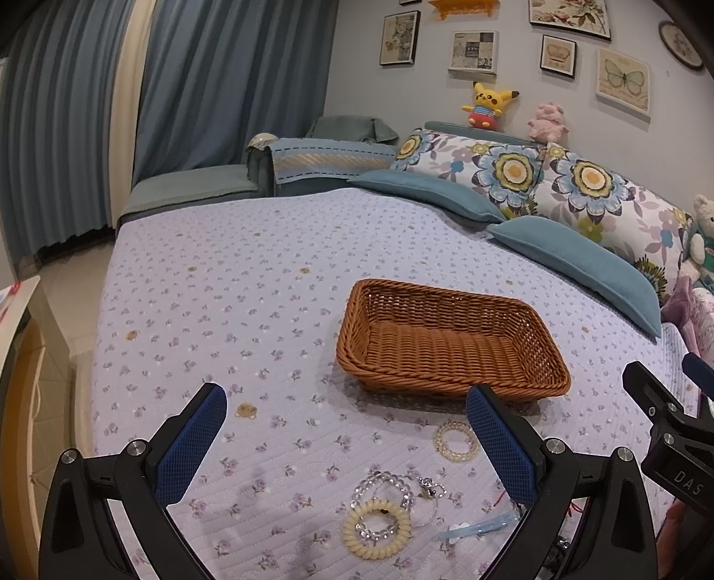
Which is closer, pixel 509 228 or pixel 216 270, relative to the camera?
pixel 216 270

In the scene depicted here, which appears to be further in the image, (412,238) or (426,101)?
(426,101)

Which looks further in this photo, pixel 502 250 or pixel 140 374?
pixel 502 250

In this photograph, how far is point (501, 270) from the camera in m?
0.676

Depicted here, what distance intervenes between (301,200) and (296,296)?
0.661 m

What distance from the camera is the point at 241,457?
213 millimetres

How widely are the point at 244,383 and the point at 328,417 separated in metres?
0.102

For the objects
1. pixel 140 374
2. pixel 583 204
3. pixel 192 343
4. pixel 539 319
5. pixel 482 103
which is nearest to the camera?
pixel 140 374

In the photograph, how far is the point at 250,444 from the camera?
22.7 centimetres

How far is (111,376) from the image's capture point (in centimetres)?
24.4

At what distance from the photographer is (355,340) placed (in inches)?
12.78

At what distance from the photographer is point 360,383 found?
325 mm

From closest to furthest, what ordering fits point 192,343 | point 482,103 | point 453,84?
point 192,343 < point 482,103 < point 453,84

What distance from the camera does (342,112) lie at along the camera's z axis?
2.001 metres

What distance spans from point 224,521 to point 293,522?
58 mm

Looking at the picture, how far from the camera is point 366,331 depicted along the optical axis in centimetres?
38.7

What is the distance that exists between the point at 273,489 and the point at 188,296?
34.3 cm

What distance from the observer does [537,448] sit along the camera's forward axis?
0.211ft

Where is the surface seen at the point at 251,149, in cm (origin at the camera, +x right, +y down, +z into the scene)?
(-53.3, -72.7, 127.6)

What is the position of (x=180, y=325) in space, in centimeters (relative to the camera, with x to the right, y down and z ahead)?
(-25.4, 4.9, 35.4)

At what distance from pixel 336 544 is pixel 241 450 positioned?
123mm

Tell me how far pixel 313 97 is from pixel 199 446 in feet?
8.688

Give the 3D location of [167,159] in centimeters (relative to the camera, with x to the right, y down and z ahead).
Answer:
(-138.3, -99.0, 161.6)
